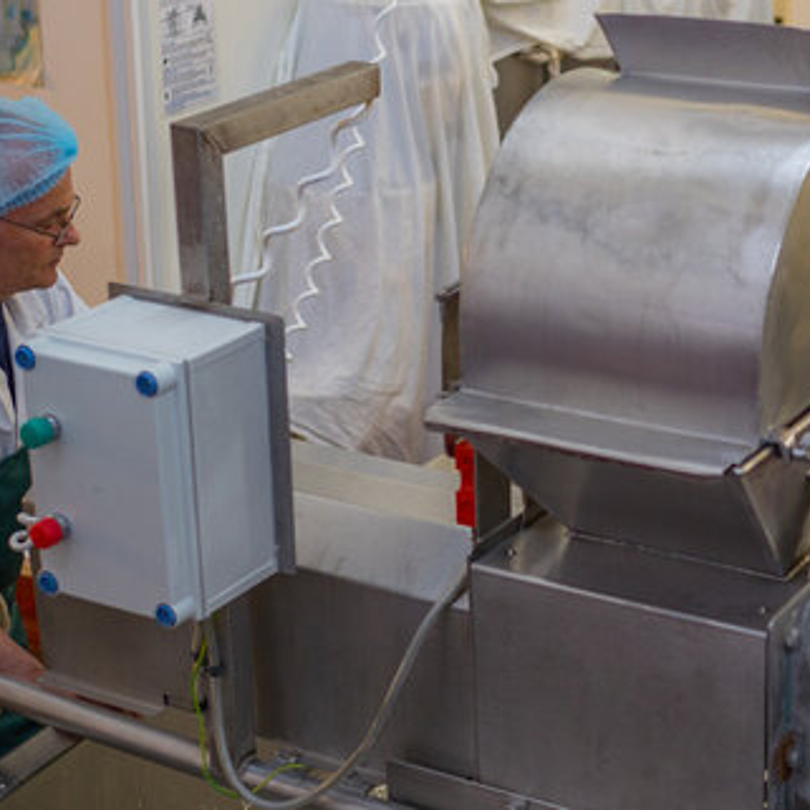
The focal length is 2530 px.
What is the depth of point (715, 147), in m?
2.928
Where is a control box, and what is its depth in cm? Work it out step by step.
Pixel: (150, 457)
Edge pixels: (129, 299), (172, 624)
Size in pixels = √((172 − 129)² + (624 − 299)²) = 328 px
True size ≈ 39.6 cm
Depth = focal length × true size ÷ size in pixels = 2530 × 39.6 ÷ 328 = 305.5 cm
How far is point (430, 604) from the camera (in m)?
3.132
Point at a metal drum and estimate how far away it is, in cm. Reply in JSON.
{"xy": [697, 283], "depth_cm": 286.8}
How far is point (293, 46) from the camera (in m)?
5.779
